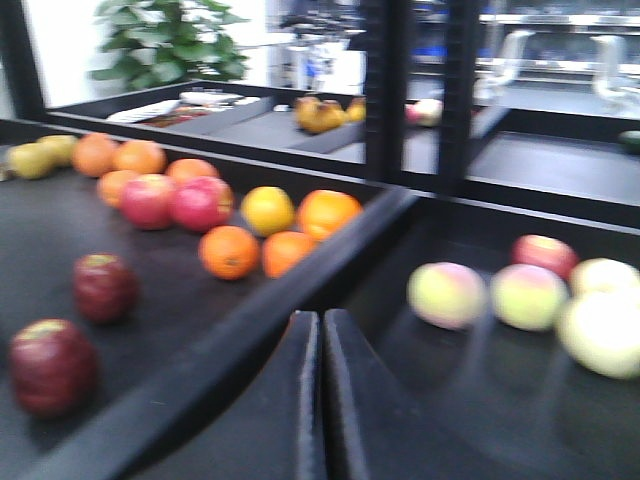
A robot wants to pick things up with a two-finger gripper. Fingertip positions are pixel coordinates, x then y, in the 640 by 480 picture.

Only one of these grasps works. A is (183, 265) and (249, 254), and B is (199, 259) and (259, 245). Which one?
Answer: B

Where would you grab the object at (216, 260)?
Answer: [[198, 256], [262, 249]]

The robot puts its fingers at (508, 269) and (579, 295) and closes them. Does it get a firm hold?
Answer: No

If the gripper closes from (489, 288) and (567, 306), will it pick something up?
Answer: Yes

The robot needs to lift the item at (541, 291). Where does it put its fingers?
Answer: [[488, 288], [568, 307]]

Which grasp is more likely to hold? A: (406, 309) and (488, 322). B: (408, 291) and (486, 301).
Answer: B

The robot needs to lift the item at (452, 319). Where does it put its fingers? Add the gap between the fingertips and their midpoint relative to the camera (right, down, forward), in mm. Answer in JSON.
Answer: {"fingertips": [[409, 293], [486, 298]], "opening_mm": 90, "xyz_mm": [157, 85, 594]}

